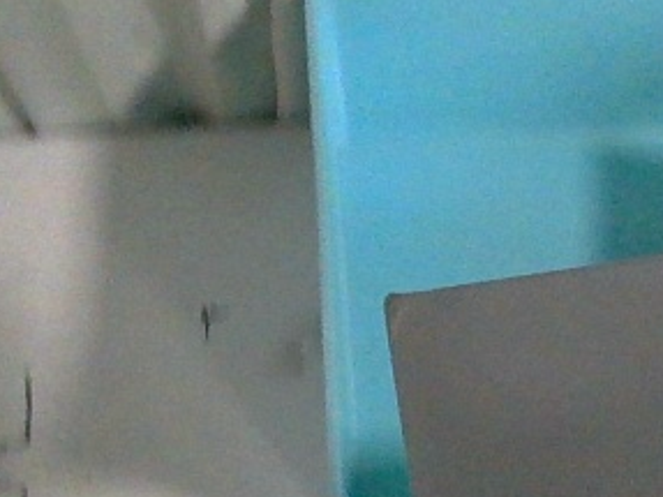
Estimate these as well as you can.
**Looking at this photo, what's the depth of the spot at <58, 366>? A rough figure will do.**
I'd estimate 0.41 meters.

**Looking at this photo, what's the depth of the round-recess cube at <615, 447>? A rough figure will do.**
I'd estimate 0.09 meters.

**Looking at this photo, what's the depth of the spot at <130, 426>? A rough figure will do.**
I'd estimate 0.39 meters.

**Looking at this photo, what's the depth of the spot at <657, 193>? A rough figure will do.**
I'd estimate 0.45 meters.

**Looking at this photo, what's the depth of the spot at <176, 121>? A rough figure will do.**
I'd estimate 0.48 meters.

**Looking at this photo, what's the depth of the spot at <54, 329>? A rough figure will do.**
I'd estimate 0.42 meters.

